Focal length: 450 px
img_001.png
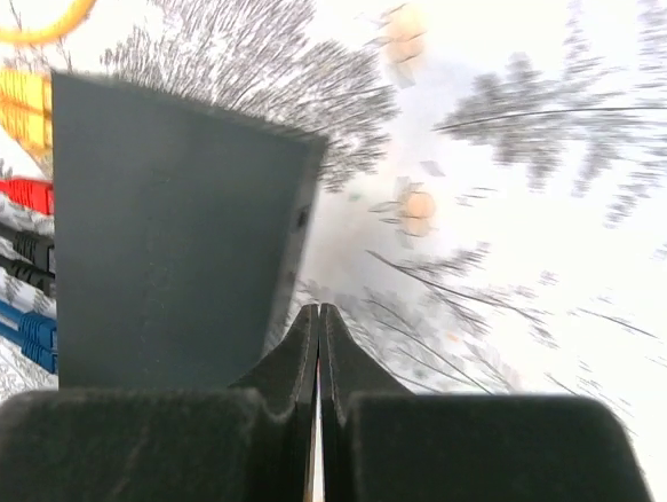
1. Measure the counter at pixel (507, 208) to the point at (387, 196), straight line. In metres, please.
0.042
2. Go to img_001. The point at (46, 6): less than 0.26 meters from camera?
Yep.
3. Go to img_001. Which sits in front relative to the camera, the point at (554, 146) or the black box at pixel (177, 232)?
point at (554, 146)
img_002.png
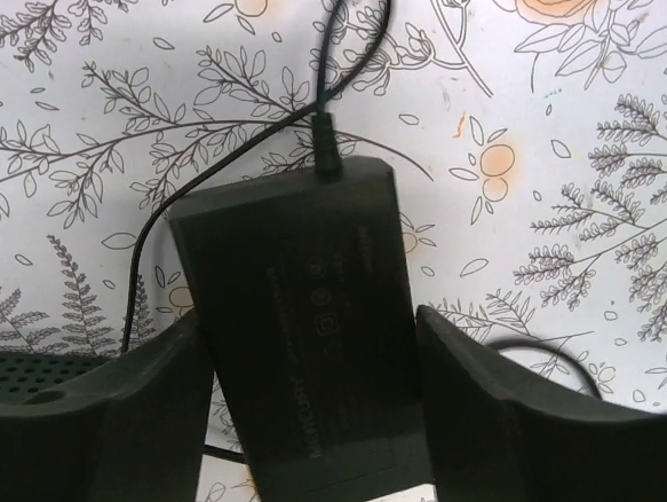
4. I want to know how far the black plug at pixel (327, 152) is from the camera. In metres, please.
0.136
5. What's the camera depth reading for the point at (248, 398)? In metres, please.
0.127
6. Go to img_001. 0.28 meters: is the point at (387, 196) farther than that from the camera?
Nope.
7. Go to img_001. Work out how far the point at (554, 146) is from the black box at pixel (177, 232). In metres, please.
0.134
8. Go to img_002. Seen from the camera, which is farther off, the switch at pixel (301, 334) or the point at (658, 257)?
point at (658, 257)
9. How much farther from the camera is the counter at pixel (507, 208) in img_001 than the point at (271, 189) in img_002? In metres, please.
0.036
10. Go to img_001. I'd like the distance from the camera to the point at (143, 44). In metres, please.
0.173
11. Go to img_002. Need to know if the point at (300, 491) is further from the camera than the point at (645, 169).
Nope.
